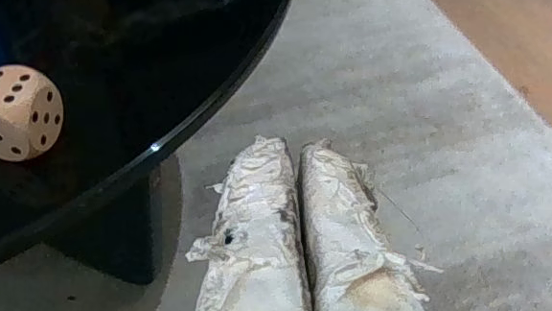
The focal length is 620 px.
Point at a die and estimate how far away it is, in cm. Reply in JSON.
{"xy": [14, 104], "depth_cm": 40.2}
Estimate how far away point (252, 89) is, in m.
1.126
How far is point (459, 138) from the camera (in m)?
1.023
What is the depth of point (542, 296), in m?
0.824
